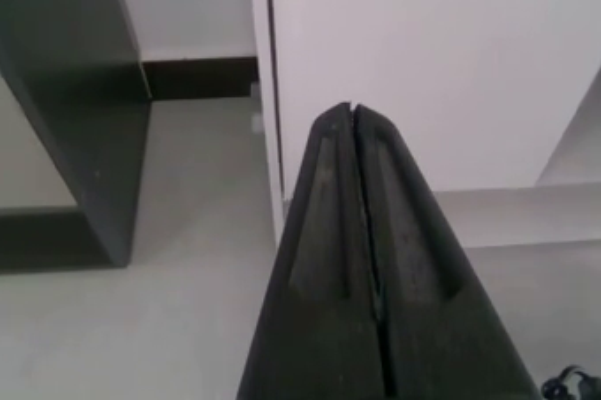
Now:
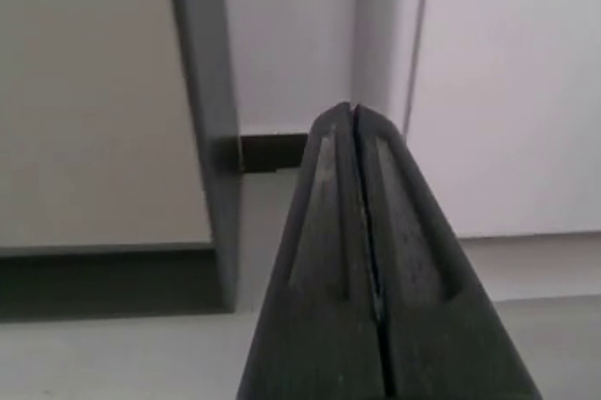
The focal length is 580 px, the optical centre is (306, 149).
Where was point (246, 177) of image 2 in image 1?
[155, 106]
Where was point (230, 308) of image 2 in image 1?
[119, 263]
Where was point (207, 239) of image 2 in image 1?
[73, 203]
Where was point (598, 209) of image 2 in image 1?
[520, 164]
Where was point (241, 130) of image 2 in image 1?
[142, 55]
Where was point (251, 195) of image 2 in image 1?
[159, 125]
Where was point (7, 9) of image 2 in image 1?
out of view
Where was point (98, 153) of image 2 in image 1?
out of view
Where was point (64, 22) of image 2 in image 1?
out of view
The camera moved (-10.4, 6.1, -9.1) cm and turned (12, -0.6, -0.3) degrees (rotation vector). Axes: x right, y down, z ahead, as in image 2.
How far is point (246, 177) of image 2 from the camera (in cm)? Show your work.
In image 1: (155, 106)
Lens distortion: small
Without the rotation = (155, 106) rotated by (-12, 0.6, 0.3) degrees = (160, 227)
Disparity in x = 160 − 246 = -86 px
Pixels from centre = 160 − 306 = -146 px
Depth = (focal length × move right − pixels from centre × move ahead) / disparity = (580 × (-10.4) − (-146) × (-9.1)) / (-86) = (-6032 − 1328.6) / (-86) = -7360.6 / (-86) = 85.6 cm
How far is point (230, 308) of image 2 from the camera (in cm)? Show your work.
In image 1: (119, 263)
Lens distortion: small
Without the rotation = (119, 263) rotated by (-12, 0.6, 0.3) degrees = (113, 395)
Disparity in x = 113 − 230 = -117 px
Pixels from centre = 113 − 306 = -193 px
Depth = (focal length × move right − pixels from centre × move ahead) / disparity = (580 × (-10.4) − (-193) × (-9.1)) / (-117) = (-6032 − 1756.3) / (-117) = -7788.3 / (-117) = 66.6 cm
